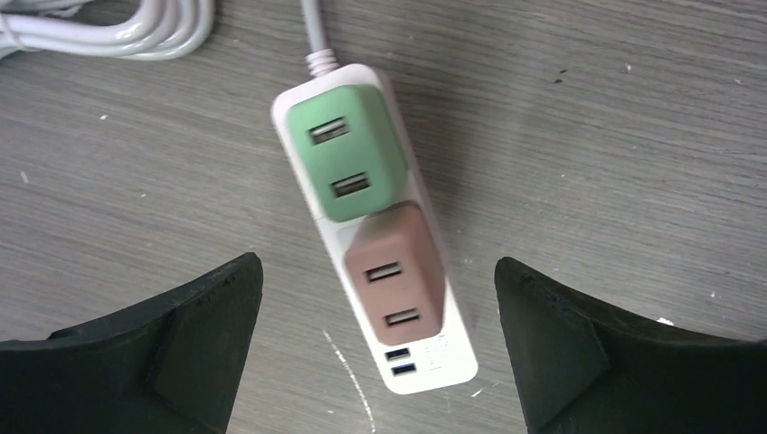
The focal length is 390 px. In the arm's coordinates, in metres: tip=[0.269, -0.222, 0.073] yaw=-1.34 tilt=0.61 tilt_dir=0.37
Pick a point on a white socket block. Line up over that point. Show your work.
White socket block: pixel (443, 357)
Where the gripper would land: (376, 266)
Error right in the image ~ 0.031 m
Error up in the image ~ -0.058 m
Image right, in the arm's axes = (cos(yaw), sin(yaw)) = (cos(-1.34), sin(-1.34)) = (0.229, -0.973)
Image up, in the arm's axes = (-sin(yaw), cos(yaw)) = (0.973, 0.229)
Move = error right * image right + error up * image up = 0.031 * (0.229, -0.973) + (-0.058) * (0.973, 0.229) = (-0.049, -0.043) m
Target = tip + move = (0.269, -0.222) + (-0.049, -0.043) = (0.220, -0.265) m
Distance to move = sqrt((-0.049)**2 + (-0.043)**2) = 0.065 m
Lined up already (within 0.02 m)? 0.065 >= 0.02, so no
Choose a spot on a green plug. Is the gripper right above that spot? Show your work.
Green plug: pixel (339, 122)
Where the gripper would land: (376, 266)
Error right in the image ~ -0.009 m
Error up in the image ~ 0.054 m
Image right, in the arm's axes = (cos(yaw), sin(yaw)) = (cos(-1.34), sin(-1.34)) = (0.229, -0.973)
Image up, in the arm's axes = (-sin(yaw), cos(yaw)) = (0.973, 0.229)
Move = error right * image right + error up * image up = -0.009 * (0.229, -0.973) + 0.054 * (0.973, 0.229) = (0.050, 0.021) m
Target = tip + move = (0.269, -0.222) + (0.050, 0.021) = (0.319, -0.201) m
Distance to move = sqrt(0.050**2 + 0.021**2) = 0.054 m
Lined up (within 0.02 m)? 0.054 >= 0.02, so no
